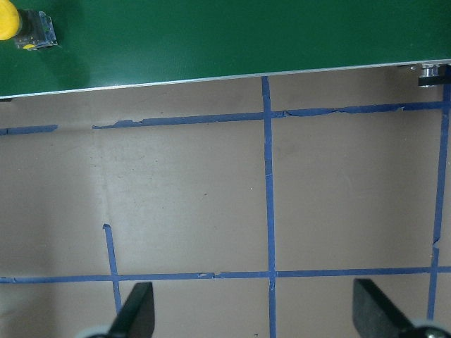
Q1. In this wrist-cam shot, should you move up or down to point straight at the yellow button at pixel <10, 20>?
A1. Go up to aim at the yellow button at pixel <10, 20>.

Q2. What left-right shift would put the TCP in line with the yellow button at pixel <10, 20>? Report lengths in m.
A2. Probably 0.228 meters left.

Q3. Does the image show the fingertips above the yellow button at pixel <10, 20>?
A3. No.

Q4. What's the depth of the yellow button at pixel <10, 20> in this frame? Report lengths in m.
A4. About 0.323 meters.

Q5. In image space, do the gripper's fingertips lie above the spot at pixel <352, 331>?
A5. Yes.

